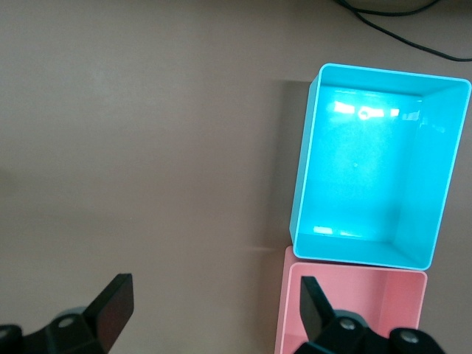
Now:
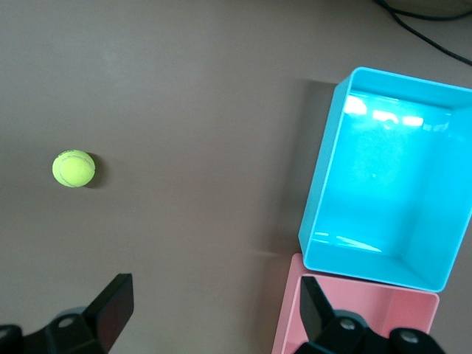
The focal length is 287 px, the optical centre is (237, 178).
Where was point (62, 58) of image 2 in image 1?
[53, 80]
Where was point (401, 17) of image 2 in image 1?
[364, 15]
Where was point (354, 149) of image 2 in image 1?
[334, 141]
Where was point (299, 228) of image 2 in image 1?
[289, 221]
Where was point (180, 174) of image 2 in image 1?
[171, 179]
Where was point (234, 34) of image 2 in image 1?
[211, 44]
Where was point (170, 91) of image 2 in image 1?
[156, 102]
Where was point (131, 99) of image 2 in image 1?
[120, 112]
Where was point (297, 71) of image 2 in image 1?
[272, 73]
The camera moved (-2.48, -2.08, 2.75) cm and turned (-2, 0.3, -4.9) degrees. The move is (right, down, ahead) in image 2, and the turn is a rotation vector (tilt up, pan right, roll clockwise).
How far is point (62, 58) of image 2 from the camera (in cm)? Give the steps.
In image 1: (53, 80)
Lens distortion: small
Without the rotation = (53, 80) rotated by (2, -0.3, 4.9) degrees = (58, 53)
Parallax in y = 53 - 58 = -5 px, too small to triangulate
Depth ≈ 50.8 cm
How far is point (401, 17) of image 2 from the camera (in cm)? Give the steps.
In image 1: (364, 15)
Lens distortion: small
Without the rotation = (364, 15) rotated by (2, -0.3, 4.9) degrees = (379, 14)
Parallax in x = 379 - 401 = -22 px
Pixels from centre = 379 - 237 = 142 px
Depth = (focal length · move right - pixels from centre · move ahead) / parallax = (287 · (-2.48) - 142 · 2.75) / (-22) = (-711.76 - 390.5) / (-22) = -1102.26 / (-22) = 50.1 cm
